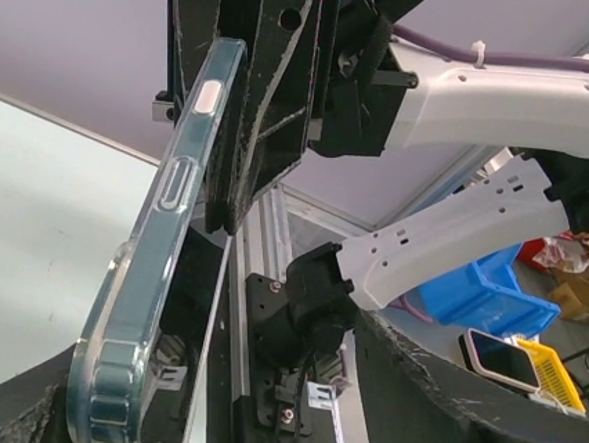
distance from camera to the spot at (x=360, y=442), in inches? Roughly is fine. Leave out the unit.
24
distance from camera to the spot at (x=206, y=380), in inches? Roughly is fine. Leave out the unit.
21
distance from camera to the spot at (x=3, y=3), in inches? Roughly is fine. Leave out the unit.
23
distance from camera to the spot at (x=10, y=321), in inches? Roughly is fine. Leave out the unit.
18
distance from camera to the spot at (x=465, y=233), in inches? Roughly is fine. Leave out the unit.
19
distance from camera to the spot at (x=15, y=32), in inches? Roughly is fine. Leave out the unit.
24
